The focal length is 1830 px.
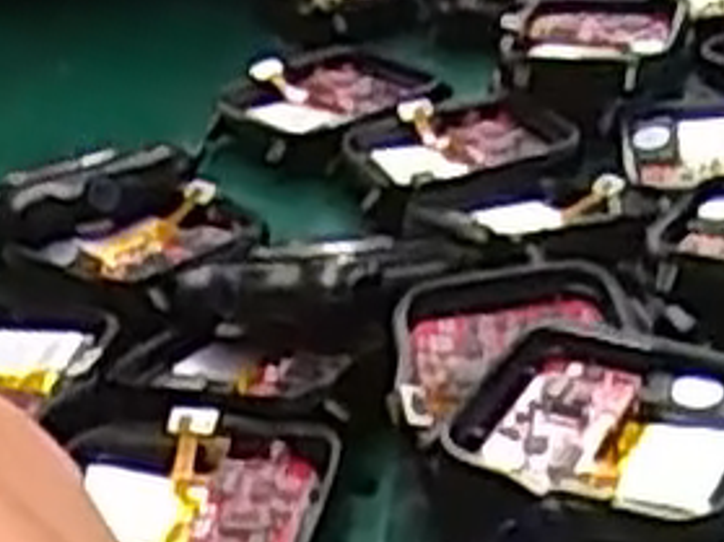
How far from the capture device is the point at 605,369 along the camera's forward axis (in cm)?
26.2

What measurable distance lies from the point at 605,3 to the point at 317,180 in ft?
0.29

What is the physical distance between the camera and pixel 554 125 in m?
0.37

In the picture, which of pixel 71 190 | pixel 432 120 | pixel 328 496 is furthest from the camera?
pixel 432 120

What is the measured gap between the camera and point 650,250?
0.29 m

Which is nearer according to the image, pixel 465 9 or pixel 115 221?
pixel 115 221

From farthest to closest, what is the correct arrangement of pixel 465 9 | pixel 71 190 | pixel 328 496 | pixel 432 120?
pixel 465 9 > pixel 432 120 > pixel 71 190 > pixel 328 496

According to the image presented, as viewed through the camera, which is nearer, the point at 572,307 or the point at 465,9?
the point at 572,307

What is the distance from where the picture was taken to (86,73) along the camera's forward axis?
0.51 metres

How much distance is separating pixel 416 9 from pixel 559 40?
6.4 cm

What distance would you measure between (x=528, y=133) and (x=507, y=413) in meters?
0.12

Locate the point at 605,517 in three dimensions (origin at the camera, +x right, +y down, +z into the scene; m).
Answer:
(0.031, 0.031, 0.233)

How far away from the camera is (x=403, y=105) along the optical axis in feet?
1.23

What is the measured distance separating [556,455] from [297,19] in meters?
0.23

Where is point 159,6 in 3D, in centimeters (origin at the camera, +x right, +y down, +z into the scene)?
(-5.2, -6.9, 47.5)

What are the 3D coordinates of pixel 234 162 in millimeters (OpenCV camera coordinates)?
(-27, -23, 390)

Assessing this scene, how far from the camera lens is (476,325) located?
0.911 feet

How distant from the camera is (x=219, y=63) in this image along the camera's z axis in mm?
495

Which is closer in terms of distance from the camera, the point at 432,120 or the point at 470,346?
the point at 470,346

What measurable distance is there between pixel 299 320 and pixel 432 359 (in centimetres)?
2.6

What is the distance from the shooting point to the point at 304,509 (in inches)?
10.41

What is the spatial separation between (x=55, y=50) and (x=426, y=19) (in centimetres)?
11.5

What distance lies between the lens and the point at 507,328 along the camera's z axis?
276 millimetres
